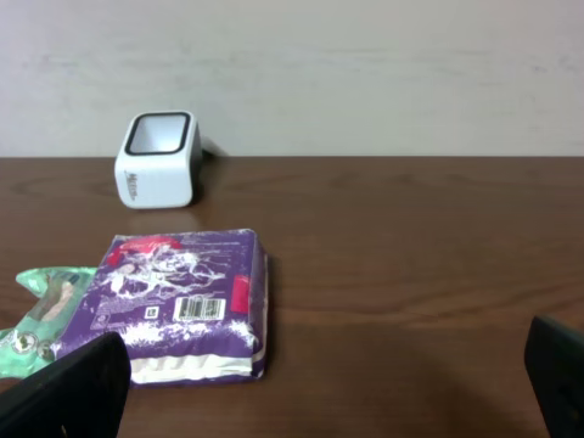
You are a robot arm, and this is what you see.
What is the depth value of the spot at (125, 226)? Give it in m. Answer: Looks like 0.462 metres.
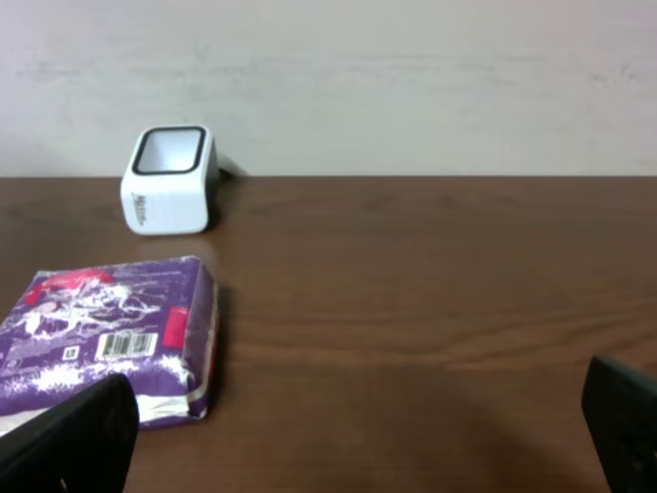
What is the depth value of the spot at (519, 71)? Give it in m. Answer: Looks like 0.521 metres.
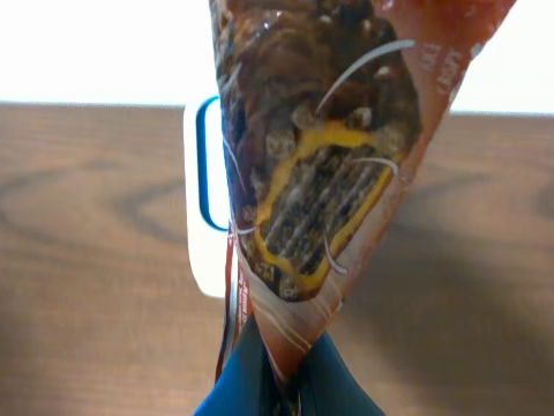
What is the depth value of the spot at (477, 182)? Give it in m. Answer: Looks like 0.310 metres.
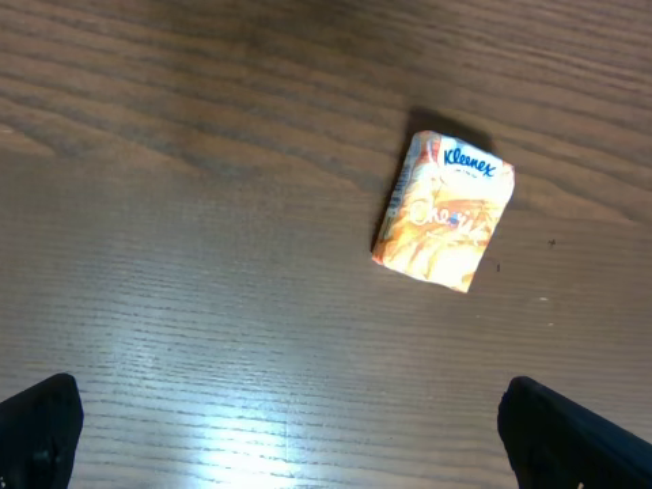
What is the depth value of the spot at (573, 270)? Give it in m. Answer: Looks like 0.289 metres.
